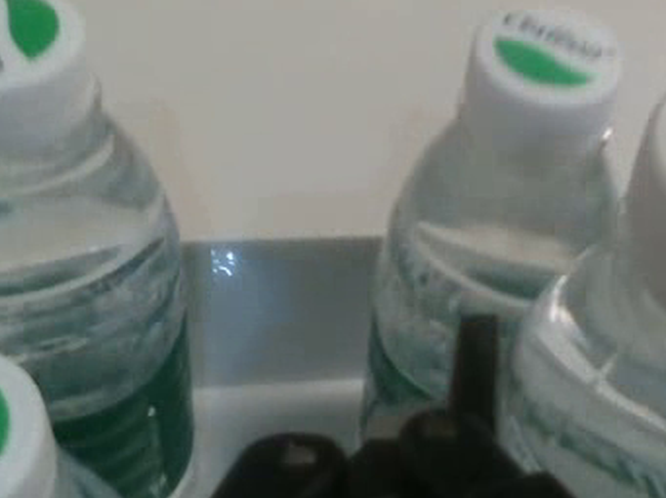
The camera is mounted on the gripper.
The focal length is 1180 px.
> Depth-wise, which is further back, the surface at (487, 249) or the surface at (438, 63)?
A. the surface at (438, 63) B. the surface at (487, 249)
A. the surface at (438, 63)
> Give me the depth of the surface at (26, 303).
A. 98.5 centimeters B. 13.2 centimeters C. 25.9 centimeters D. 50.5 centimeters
C. 25.9 centimeters
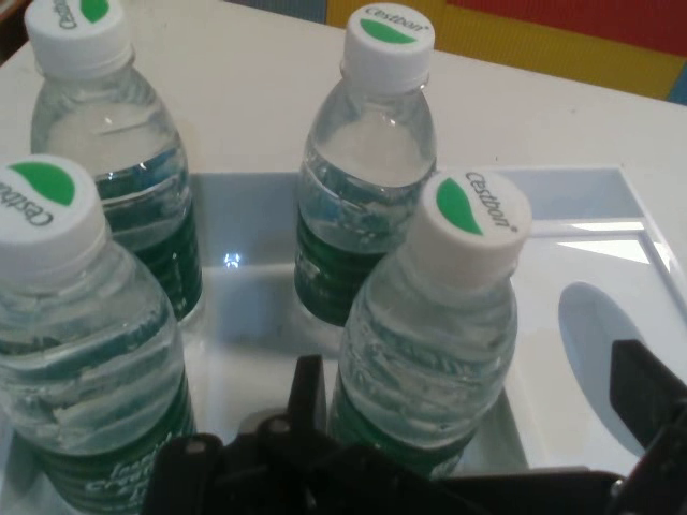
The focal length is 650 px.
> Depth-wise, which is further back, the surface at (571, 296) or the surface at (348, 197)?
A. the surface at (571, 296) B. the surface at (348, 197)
A. the surface at (571, 296)
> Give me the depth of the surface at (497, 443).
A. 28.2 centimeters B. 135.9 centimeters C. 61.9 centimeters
A. 28.2 centimeters
